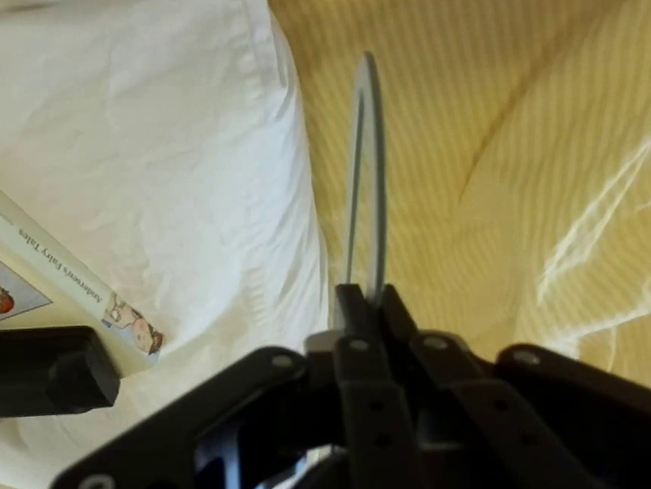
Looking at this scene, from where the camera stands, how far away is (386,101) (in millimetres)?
388

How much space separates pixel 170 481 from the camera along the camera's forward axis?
0.085 metres

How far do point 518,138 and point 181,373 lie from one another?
261mm

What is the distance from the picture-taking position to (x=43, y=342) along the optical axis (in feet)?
0.910

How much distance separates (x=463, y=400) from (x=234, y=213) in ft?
0.718

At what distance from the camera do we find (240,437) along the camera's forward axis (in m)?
0.103

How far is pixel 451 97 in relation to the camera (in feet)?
1.243

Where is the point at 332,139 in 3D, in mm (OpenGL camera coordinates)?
(4, 77, -415)

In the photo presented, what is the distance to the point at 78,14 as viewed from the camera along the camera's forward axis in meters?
0.202

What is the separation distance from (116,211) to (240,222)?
74 mm

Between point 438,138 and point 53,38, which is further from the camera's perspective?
point 438,138

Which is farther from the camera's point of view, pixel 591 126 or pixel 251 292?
pixel 251 292

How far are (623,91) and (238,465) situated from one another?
28.8 centimetres

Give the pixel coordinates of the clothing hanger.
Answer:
(379, 188)

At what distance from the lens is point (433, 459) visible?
94mm

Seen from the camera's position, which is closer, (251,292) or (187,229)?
(187,229)

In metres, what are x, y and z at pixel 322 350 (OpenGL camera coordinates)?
(-0.001, -0.026, -0.136)

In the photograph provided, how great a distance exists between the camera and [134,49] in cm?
21.9
